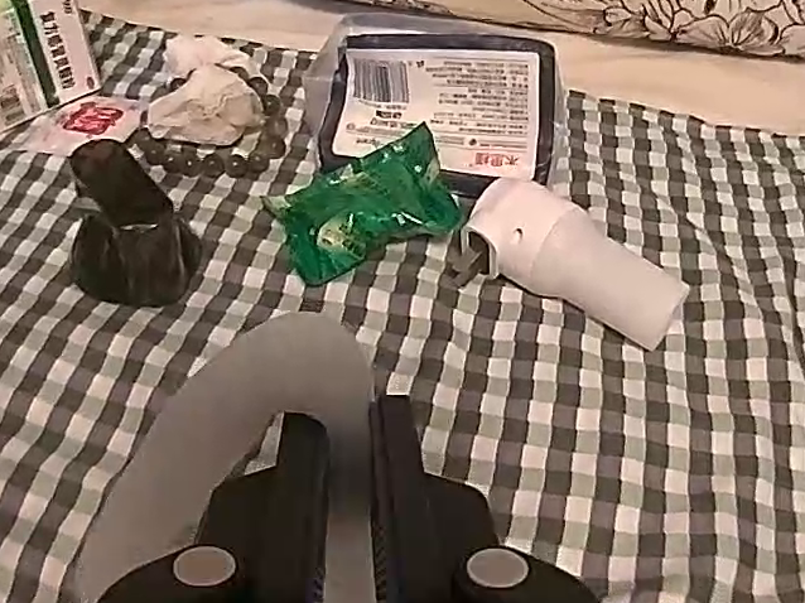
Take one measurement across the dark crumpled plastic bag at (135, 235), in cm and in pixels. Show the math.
Real span ~ 6.7 cm
Edges: (134, 154), (136, 308)
Apparent span = sqrt((136 - 134)**2 + (308 - 154)**2) = 154 px
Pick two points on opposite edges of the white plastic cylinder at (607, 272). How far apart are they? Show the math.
Real span ~ 9.8 cm
Edges: (468, 219), (683, 301)
Apparent span = sqrt((683 - 468)**2 + (301 - 219)**2) = 230 px
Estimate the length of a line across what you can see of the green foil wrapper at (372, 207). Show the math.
Real span ~ 7.8 cm
Edges: (284, 249), (441, 175)
Apparent span = sqrt((441 - 284)**2 + (249 - 175)**2) = 174 px
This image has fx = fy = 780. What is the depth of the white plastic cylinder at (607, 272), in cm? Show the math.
Depth = focal length * real span / apparent span = 780 * 9.8 / 230 = 33.2 cm
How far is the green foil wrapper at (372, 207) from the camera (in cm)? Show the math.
Depth = focal length * real span / apparent span = 780 * 7.8 / 174 = 35.0 cm
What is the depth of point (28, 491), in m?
0.26
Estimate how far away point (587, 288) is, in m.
0.31
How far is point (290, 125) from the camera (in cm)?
42.6
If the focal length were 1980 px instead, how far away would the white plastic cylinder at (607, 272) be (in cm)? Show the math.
Depth = focal length * real span / apparent span = 1980 * 9.8 / 230 = 84.4 cm
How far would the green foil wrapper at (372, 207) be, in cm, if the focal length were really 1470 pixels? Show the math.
Depth = focal length * real span / apparent span = 1470 * 7.8 / 174 = 65.9 cm
